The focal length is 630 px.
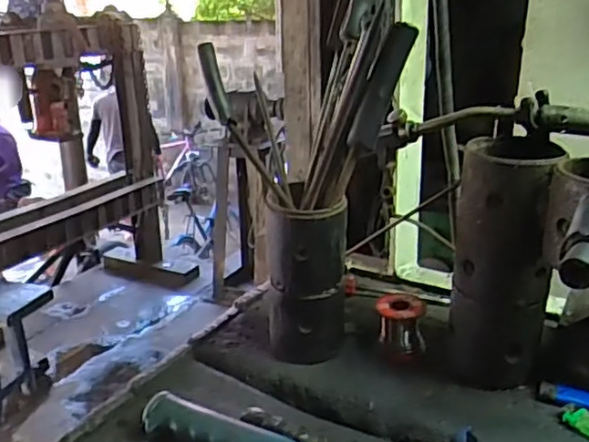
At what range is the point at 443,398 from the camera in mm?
619

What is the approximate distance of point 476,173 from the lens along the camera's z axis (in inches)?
22.46

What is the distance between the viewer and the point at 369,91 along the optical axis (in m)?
0.600

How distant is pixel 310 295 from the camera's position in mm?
634

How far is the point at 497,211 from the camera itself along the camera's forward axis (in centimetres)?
56.0

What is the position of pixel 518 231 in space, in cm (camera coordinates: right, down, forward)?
(20.0, 0.9, 56.5)

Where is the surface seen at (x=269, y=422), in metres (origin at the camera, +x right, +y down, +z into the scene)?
(-0.022, 0.179, 0.562)

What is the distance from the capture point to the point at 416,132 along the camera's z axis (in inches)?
26.93

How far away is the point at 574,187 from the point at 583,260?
0.559 feet

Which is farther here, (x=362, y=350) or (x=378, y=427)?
(x=362, y=350)

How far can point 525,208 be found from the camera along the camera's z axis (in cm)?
55.5

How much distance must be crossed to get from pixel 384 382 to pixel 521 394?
0.133m

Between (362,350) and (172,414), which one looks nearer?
(172,414)

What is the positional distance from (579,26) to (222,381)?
0.605 meters

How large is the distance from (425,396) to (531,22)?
0.500m

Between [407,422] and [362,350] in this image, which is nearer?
[407,422]

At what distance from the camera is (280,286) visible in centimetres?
64.6

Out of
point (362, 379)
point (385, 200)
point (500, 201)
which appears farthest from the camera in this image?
point (385, 200)

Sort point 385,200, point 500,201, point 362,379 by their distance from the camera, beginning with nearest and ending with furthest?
point 500,201
point 362,379
point 385,200

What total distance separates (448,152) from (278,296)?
28.3cm

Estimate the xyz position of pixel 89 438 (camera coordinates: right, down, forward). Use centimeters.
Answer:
(-18.5, 19.7, 57.2)

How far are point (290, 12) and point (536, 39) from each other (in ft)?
5.178

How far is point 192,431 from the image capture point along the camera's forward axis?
1.792ft
